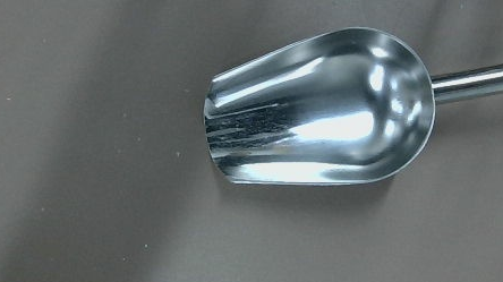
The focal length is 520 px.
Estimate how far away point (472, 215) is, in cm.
36.3
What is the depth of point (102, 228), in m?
0.34
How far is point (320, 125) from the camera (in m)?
0.34
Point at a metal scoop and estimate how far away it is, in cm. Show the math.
Location: (332, 109)
Edge pixels: (393, 36), (393, 173)
Size in the image = 173 − 36 = 137 px
Real size ≈ 8.5 cm
Depth = focal length × real size / size in the image = 520 × 8.5 / 137 = 32.3 cm
